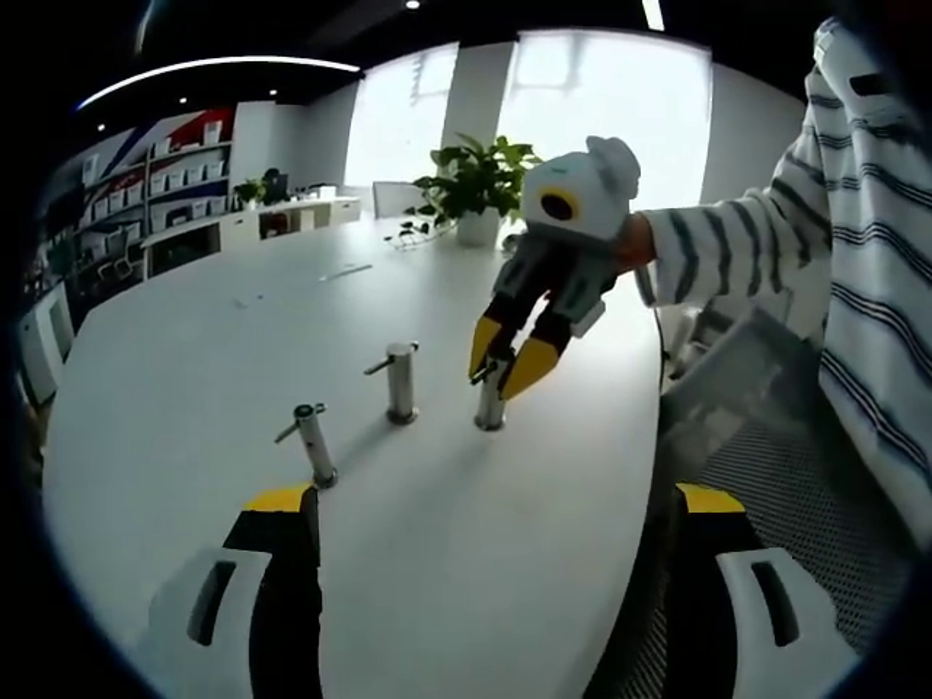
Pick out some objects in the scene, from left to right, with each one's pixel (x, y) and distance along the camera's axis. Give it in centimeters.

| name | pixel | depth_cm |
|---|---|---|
| green potted plant | [251, 191] | 200.2 |
| green potted plant | [475, 187] | 79.2 |

